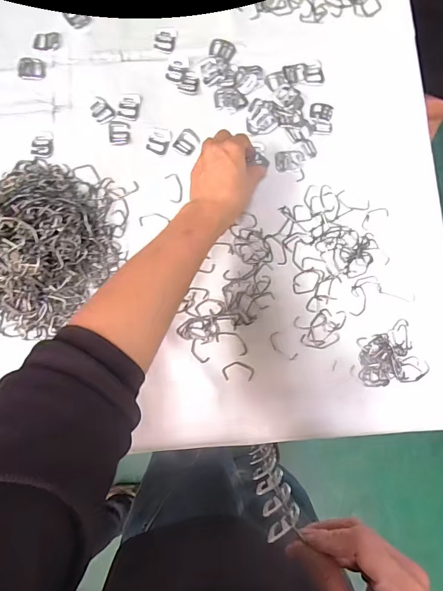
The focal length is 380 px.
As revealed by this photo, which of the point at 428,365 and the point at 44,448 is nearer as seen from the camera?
the point at 44,448

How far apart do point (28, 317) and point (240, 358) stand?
0.244 m

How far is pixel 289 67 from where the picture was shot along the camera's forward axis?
48.0 cm

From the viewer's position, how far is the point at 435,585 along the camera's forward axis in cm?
117.4

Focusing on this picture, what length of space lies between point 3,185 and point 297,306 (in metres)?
0.381

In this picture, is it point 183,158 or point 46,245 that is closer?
point 46,245

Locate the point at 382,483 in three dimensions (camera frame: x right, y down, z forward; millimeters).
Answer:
(482, 561, 1133)

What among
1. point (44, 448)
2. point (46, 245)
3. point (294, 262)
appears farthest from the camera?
point (294, 262)

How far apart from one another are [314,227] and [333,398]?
20.3cm

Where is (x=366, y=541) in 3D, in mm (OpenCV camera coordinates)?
(98, 166, 256)

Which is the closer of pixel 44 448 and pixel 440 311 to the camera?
pixel 44 448

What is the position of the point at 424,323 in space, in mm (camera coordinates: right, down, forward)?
(238, 32, 444)

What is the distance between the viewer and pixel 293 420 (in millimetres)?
430

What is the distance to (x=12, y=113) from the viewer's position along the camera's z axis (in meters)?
0.483

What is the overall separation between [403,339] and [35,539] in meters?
0.408

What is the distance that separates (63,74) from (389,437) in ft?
4.014

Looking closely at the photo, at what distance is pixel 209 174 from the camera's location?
1.265 ft

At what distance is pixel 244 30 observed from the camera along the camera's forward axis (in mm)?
495

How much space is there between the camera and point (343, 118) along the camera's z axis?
484mm

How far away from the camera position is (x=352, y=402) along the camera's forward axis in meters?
0.433

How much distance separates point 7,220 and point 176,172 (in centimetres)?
19.8

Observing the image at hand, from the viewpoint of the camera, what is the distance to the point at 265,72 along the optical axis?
1.592ft

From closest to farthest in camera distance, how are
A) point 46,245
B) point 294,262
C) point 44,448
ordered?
point 44,448 < point 46,245 < point 294,262
